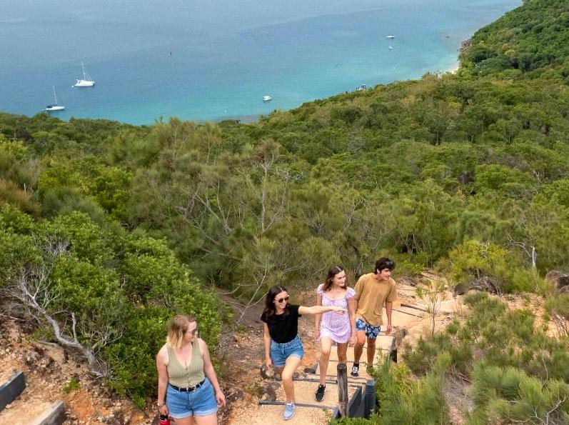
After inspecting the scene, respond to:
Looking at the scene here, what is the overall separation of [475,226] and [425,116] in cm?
3032

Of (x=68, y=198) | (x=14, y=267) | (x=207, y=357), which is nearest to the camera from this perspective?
(x=207, y=357)

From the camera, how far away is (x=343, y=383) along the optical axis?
473 centimetres

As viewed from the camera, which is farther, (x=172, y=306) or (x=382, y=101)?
(x=382, y=101)

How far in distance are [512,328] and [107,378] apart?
4.68m

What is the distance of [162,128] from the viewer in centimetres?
1228

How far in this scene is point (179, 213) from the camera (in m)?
10.7

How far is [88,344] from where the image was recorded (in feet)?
16.6

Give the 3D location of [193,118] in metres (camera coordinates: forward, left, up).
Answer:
(58.06, 10.38, 10.79)

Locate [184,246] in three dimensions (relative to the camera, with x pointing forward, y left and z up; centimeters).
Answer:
(993, 196, -67)

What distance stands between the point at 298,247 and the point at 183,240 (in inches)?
98.7

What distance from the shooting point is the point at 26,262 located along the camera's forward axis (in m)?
5.17

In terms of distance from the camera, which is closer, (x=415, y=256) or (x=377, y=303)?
(x=377, y=303)

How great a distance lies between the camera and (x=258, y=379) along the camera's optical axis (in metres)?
6.18

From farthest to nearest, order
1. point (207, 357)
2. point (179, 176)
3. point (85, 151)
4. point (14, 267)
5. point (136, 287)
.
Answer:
point (85, 151) > point (179, 176) > point (136, 287) > point (14, 267) > point (207, 357)

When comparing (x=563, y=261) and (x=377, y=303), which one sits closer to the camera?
(x=377, y=303)

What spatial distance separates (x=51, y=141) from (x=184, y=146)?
28461 millimetres

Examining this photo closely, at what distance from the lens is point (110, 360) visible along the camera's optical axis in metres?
5.15

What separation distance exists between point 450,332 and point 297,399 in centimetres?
233

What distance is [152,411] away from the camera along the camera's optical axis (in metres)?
5.28

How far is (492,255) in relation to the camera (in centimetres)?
1113

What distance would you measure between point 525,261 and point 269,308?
30.8 ft

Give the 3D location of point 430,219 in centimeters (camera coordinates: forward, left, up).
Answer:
(1332, -385, -19)
